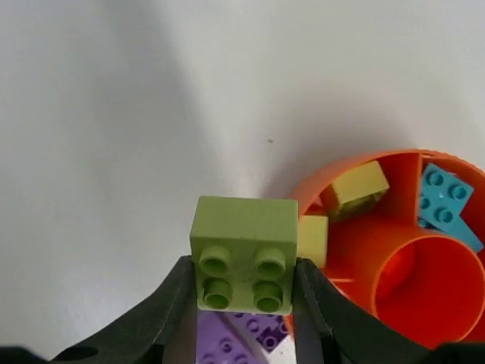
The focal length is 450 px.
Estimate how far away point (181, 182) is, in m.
0.325
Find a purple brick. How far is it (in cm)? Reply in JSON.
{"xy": [267, 328], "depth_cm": 32.2}
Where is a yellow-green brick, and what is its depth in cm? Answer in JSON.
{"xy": [243, 239], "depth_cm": 12.9}
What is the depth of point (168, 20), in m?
0.314
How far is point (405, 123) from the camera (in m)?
0.338
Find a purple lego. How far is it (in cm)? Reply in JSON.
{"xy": [226, 356], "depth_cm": 30.3}
